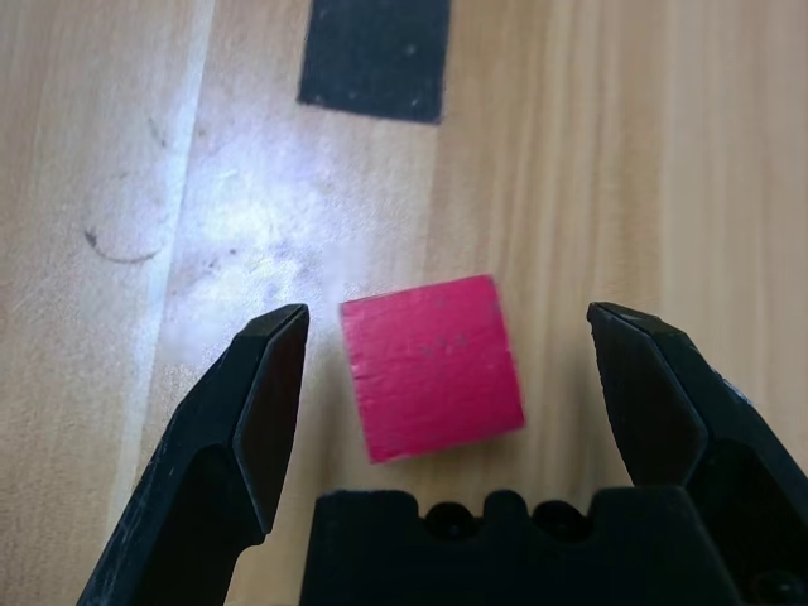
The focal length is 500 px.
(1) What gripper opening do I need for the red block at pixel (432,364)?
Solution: Roughly 3.8 cm.
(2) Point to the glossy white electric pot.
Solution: Not in view.
